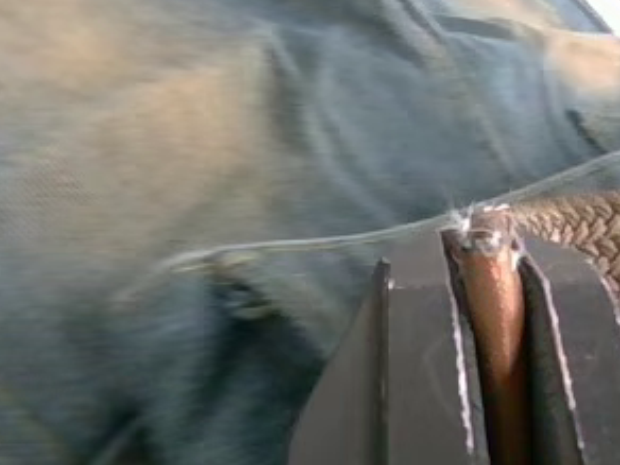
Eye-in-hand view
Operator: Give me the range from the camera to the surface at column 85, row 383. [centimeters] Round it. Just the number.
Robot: 13
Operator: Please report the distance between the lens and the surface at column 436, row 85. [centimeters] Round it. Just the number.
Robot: 27
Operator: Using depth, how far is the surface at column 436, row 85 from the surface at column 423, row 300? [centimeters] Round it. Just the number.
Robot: 20
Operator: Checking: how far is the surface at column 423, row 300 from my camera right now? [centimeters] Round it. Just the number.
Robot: 8
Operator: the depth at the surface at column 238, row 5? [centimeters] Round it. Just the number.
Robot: 23
